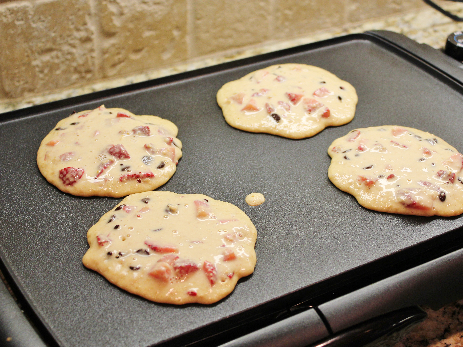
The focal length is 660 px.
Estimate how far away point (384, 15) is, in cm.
87.1
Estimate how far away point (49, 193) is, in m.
0.53
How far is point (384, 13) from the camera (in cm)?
86.8
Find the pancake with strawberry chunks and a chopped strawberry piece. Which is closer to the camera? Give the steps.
Pancake with strawberry chunks: at (174, 247), depth ≈ 48.4 cm
Chopped strawberry piece: at (136, 176), depth ≈ 54.2 cm
Comparison: 48.4 < 54.2
Answer: pancake with strawberry chunks
